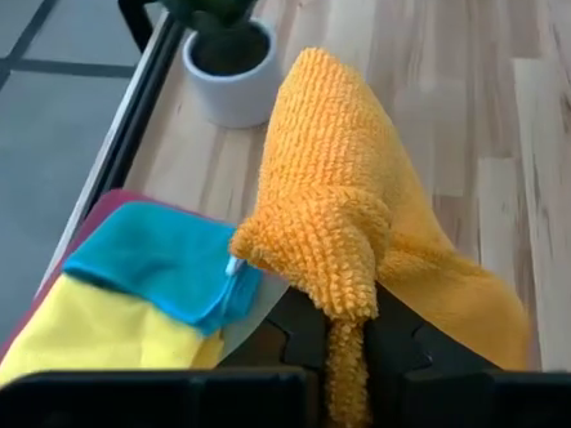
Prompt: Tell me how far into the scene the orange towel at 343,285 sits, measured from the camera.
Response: Roughly 0.082 m.

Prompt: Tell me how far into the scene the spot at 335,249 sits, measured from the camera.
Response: Roughly 0.087 m.

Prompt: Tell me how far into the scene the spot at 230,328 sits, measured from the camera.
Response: Roughly 0.326 m.

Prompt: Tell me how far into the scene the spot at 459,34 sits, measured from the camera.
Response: Roughly 0.516 m.

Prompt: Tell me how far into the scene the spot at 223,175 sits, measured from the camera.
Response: Roughly 0.456 m.

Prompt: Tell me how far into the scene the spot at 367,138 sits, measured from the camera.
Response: Roughly 0.115 m.

